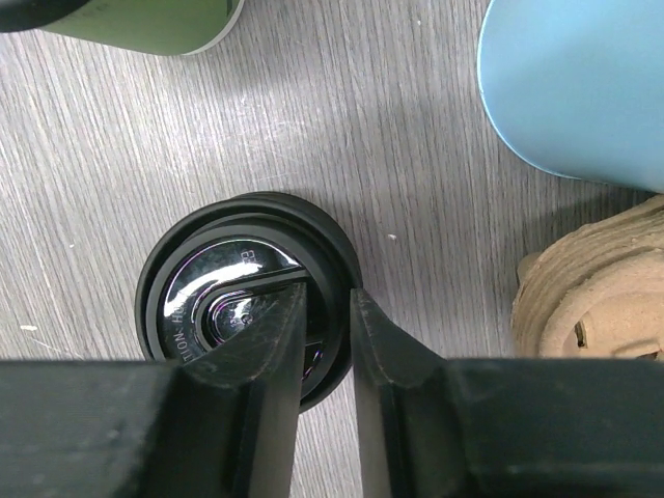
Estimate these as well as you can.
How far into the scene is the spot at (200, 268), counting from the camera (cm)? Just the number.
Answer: 14.3
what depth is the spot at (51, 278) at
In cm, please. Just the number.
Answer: 20.3
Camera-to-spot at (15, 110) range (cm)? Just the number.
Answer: 18.2
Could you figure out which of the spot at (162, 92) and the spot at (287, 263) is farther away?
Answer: spot at (162, 92)
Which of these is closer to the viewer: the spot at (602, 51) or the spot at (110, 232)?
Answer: spot at (602, 51)
